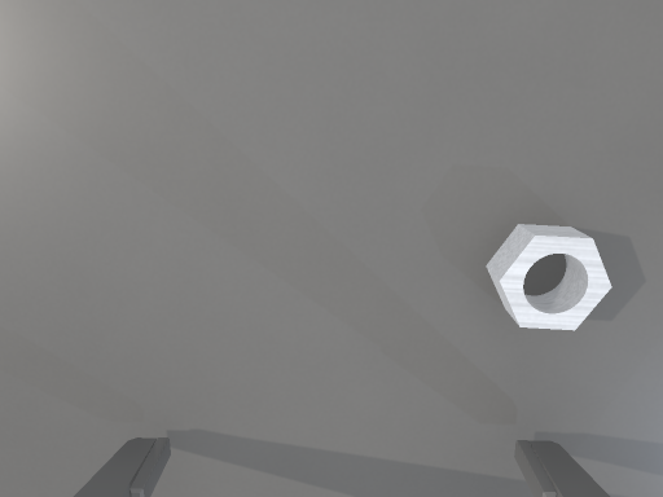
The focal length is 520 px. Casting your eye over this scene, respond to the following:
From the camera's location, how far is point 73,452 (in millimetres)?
105

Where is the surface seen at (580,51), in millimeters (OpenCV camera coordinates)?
(40, -32, 83)

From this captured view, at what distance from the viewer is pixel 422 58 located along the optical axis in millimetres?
84

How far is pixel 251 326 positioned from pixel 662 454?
0.085 metres

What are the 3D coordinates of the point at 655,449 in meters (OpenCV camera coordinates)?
(0.065, 0.040, 0.103)

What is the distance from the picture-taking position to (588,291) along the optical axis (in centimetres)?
8.5

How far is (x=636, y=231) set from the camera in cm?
9.1

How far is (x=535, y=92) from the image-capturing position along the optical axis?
85 millimetres

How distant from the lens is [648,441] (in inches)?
4.03

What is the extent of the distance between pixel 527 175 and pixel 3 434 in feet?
0.371

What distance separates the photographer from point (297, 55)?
84 mm

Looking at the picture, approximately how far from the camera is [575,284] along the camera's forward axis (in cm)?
8.9

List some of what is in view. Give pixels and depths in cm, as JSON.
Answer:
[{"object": "tray", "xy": [325, 242], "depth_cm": 9.3}, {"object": "nut", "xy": [567, 294], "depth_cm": 9.0}]
